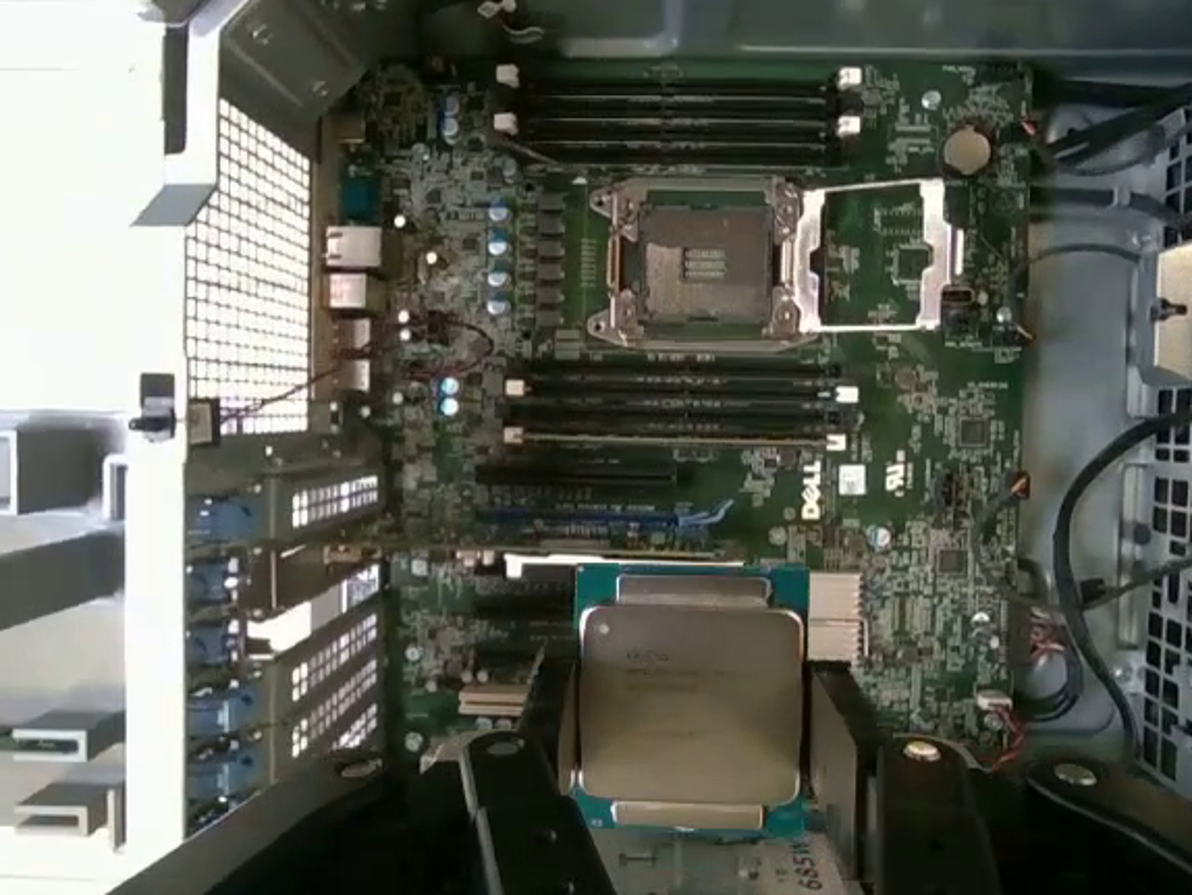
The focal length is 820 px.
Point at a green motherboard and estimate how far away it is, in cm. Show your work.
Pixel: (707, 335)
Opposite edges: (387, 409), (1021, 402)
Apparent span = sqrt((1021 - 387)^2 + (409 - 402)^2) = 634 px
Actual span: about 28.6 cm
Distance = focal length * actual span / apparent span = 820 * 28.6 / 634 = 37.0 cm
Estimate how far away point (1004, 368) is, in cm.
36.6
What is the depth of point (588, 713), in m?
0.160
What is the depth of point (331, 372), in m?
0.351
